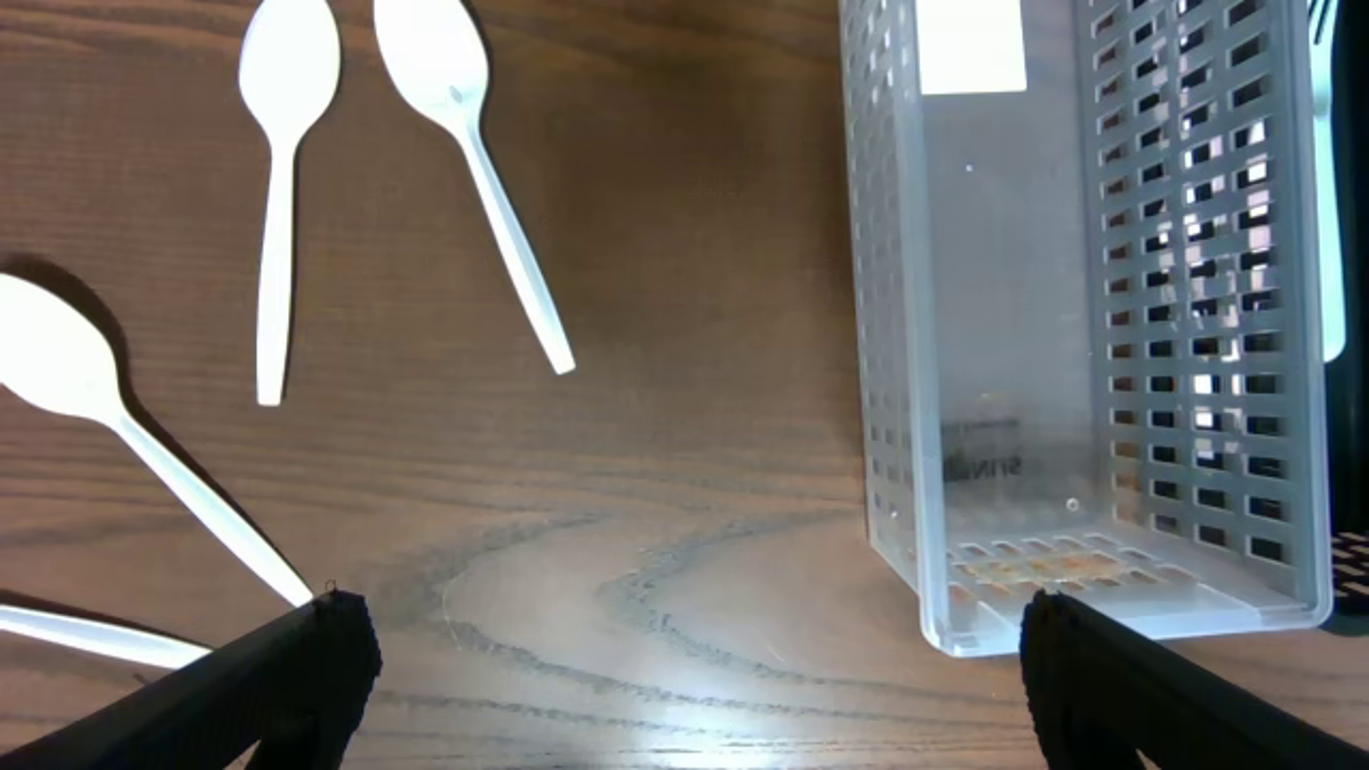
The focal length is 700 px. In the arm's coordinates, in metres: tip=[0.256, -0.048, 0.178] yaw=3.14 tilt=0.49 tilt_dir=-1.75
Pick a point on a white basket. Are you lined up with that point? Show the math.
White basket: pixel (1085, 214)
Going straight down, the gripper lands at: (644, 478)
Error right in the image ≈ 0.191 m
Error up in the image ≈ 0.115 m
Image right, in the arm's axes = (cos(yaw), sin(yaw)) = (cos(3.14), sin(3.14)) = (-1.000, 0.002)
Image up, in the arm's axes = (-sin(yaw), cos(yaw)) = (-0.002, -1.000)
Move = error right × image right + error up × image up = 0.191 × (-1.000, 0.002) + 0.115 × (-0.002, -1.000) = (-0.191, -0.115) m
Target = tip + move = (0.256, -0.048) + (-0.191, -0.115) = (0.065, -0.163) m
Length of the move = √((-0.191)² + (-0.115)²) = 0.223 m
Lined up (within 0.02 m)? 0.223 ≥ 0.02, so no
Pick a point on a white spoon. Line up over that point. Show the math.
White spoon: pixel (58, 371)
Going straight down, the gripper lands at: (644, 478)
Error right in the image ≈ -0.226 m
Error up in the image ≈ 0.041 m
Image right, in the arm's axes = (cos(yaw), sin(yaw)) = (cos(3.14), sin(3.14)) = (-1.000, 0.002)
Image up, in the arm's axes = (-sin(yaw), cos(yaw)) = (-0.002, -1.000)
Move = error right × image right + error up × image up = -0.226 × (-1.000, 0.002) + 0.041 × (-0.002, -1.000) = (0.226, -0.041) m
Target = tip + move = (0.256, -0.048) + (0.226, -0.041) = (0.482, -0.089) m
Length of the move = √(0.226² + (-0.041)²) = 0.230 m
Lined up before the move (within 0.02 m)? 0.230 ≥ 0.02, so no
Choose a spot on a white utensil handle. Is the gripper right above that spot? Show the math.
White utensil handle: pixel (210, 510)
Going straight down, the gripper lands at: (644, 478)
Error right in the image ≈ -0.173 m
Error up in the image ≈ -0.014 m
Image right, in the arm's axes = (cos(yaw), sin(yaw)) = (cos(3.14), sin(3.14)) = (-1.000, 0.002)
Image up, in the arm's axes = (-sin(yaw), cos(yaw)) = (-0.002, -1.000)
Move = error right × image right + error up × image up = -0.173 × (-1.000, 0.002) + (-0.014) × (-0.002, -1.000) = (0.173, 0.014) m
Target = tip + move = (0.256, -0.048) + (0.173, 0.014) = (0.429, -0.034) m
Length of the move = √(0.173² + 0.014²) = 0.174 m
Lined up (within 0.02 m)? 0.174 ≥ 0.02, so no
